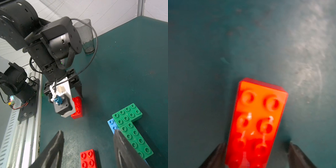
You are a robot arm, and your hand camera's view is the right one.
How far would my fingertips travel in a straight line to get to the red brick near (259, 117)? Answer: Approx. 4.2 cm.
